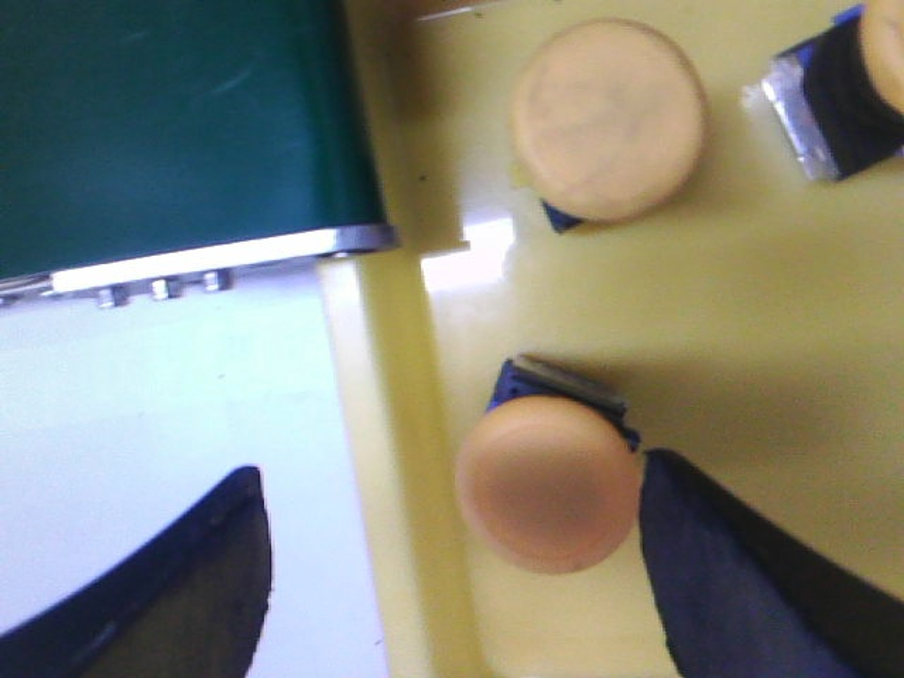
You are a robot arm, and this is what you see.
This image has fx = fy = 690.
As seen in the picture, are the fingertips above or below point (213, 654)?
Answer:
The fingertips appear above point (213, 654) in the picture.
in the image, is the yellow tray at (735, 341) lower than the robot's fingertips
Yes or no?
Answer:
No.
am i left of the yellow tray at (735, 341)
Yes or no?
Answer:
Yes
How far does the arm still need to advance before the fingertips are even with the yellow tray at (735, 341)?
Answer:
Still 0.096 metres.
